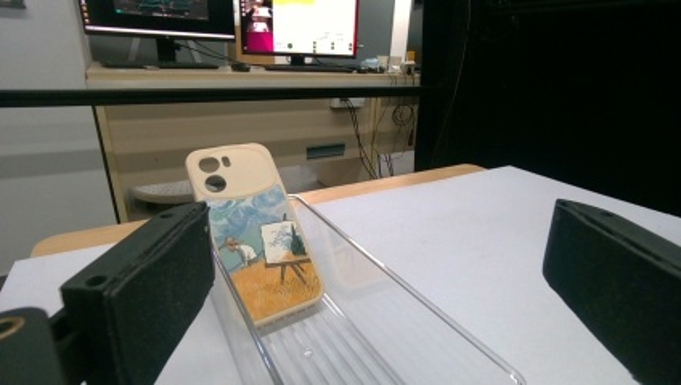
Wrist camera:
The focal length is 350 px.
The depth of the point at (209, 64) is 1.56 m.
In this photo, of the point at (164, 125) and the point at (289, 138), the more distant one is the point at (289, 138).
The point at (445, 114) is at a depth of 1.58 m.
